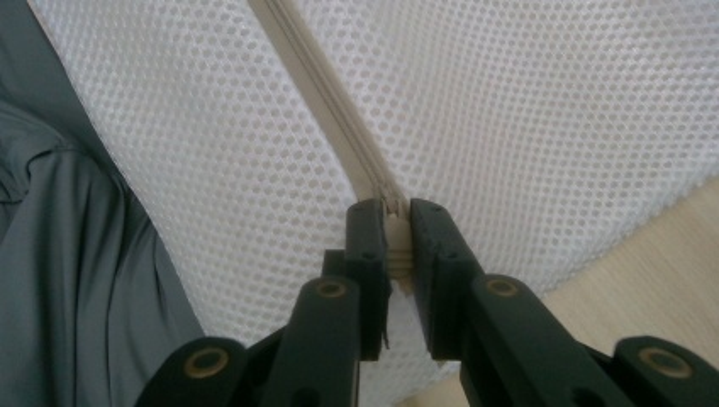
Input: How far does the zipper at column 314, row 77 lie from the point of view of this shot?
Output: 98mm
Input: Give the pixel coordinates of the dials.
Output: Not found
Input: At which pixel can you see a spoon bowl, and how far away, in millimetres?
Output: Not in view
